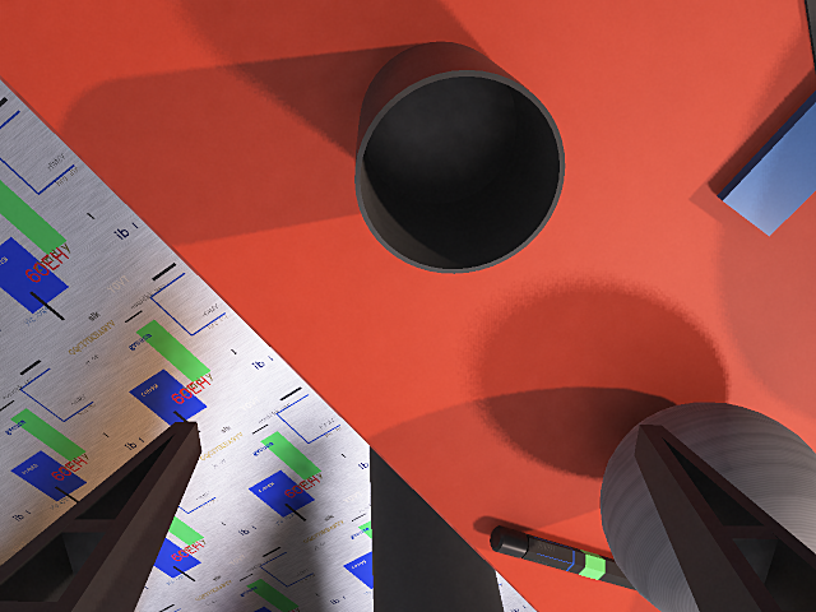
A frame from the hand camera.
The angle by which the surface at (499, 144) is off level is 0 deg.
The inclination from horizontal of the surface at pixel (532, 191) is 89 deg.
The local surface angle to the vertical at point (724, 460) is 13 deg.
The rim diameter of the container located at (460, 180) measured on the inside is 39 millimetres.
